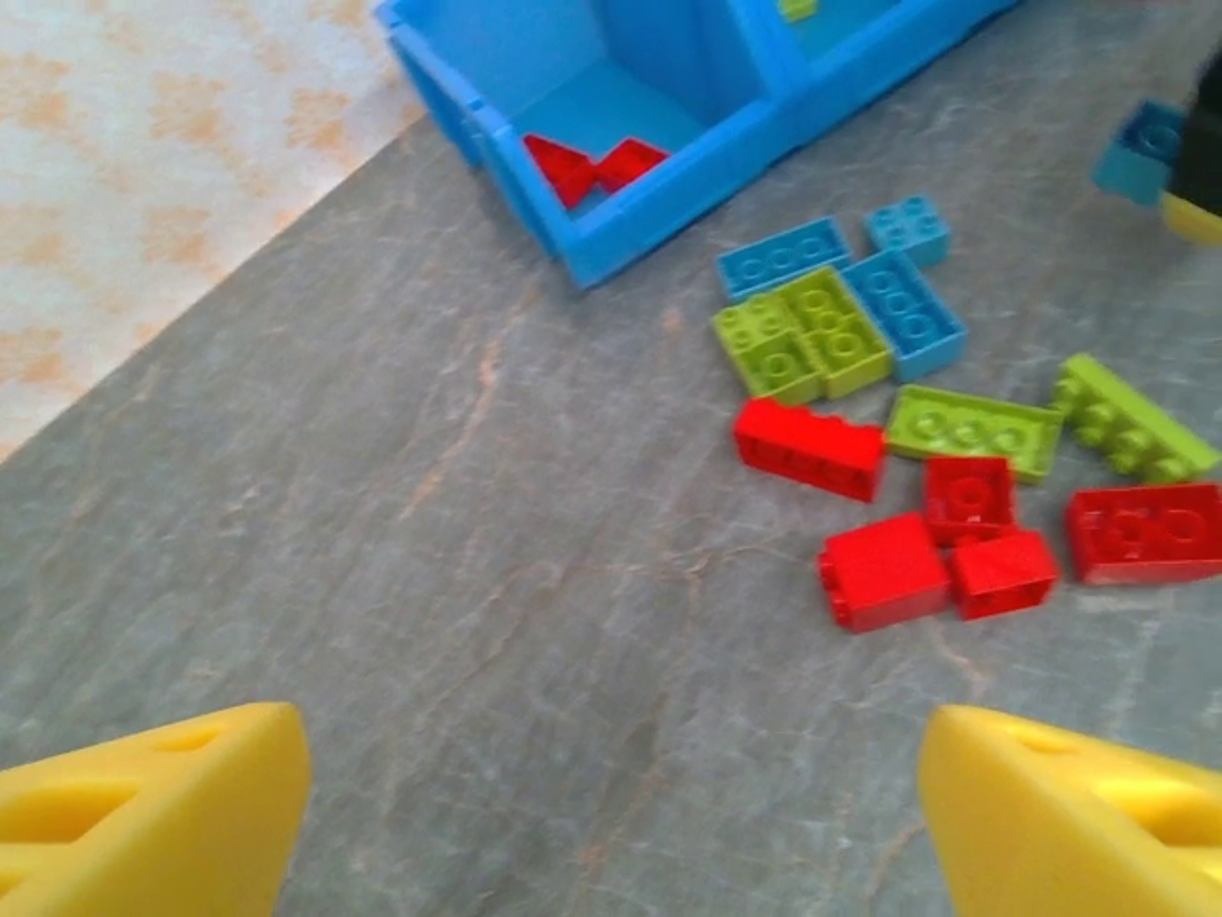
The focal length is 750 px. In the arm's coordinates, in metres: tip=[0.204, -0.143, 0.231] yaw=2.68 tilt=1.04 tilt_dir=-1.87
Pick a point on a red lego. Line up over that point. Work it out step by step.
Red lego: pixel (1142, 535)
Going straight down, the gripper lands at: (786, 864)
Offset right in the image ~ 0.145 m
Offset up in the image ~ 0.102 m
Image right, in the arm's axes = (cos(yaw), sin(yaw)) = (cos(2.68), sin(2.68)) = (-0.895, 0.445)
Image up, in the arm's axes = (-sin(yaw), cos(yaw)) = (-0.445, -0.895)
Move = offset right * image right + offset up * image up = 0.145 * (-0.895, 0.445) + 0.102 * (-0.445, -0.895) = (-0.175, -0.027) m
Goal = tip + move = (0.204, -0.143) + (-0.175, -0.027) = (0.029, -0.170) m
Distance to move = sqrt((-0.175)**2 + (-0.027)**2) = 0.177 m
Lined up to begin with (within 0.02 m)? 0.177 >= 0.02, so no
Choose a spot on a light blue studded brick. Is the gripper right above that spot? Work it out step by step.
Light blue studded brick: pixel (927, 335)
Going straight down, the gripper lands at: (786, 864)
Offset right in the image ~ 0.093 m
Offset up in the image ~ 0.210 m
Image right, in the arm's axes = (cos(yaw), sin(yaw)) = (cos(2.68), sin(2.68)) = (-0.895, 0.445)
Image up, in the arm's axes = (-sin(yaw), cos(yaw)) = (-0.445, -0.895)
Move = offset right * image right + offset up * image up = 0.093 * (-0.895, 0.445) + 0.210 * (-0.445, -0.895) = (-0.177, -0.147) m
Goal = tip + move = (0.204, -0.143) + (-0.177, -0.147) = (0.027, -0.290) m
Distance to move = sqrt((-0.177)**2 + (-0.147)**2) = 0.230 m
Lined up (within 0.02 m)? 0.230 >= 0.02, so no
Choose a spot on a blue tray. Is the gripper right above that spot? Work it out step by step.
Blue tray: pixel (722, 85)
Going straight down, the gripper lands at: (786, 864)
Offset right in the image ~ 0.021 m, ignoring height (the point only appears left of the landing spot because of the viewpoint)
Offset up in the image ~ 0.402 m
Image right, in the arm's axes = (cos(yaw), sin(yaw)) = (cos(2.68), sin(2.68)) = (-0.895, 0.445)
Image up, in the arm's axes = (-sin(yaw), cos(yaw)) = (-0.445, -0.895)
Move = offset right * image right + offset up * image up = 0.021 * (-0.895, 0.445) + 0.402 * (-0.445, -0.895) = (-0.198, -0.350) m
Goal = tip + move = (0.204, -0.143) + (-0.198, -0.350) = (0.006, -0.493) m
Distance to move = sqrt((-0.198)**2 + (-0.350)**2) = 0.402 m
Lined up (within 0.02 m)? 0.402 >= 0.02, so no
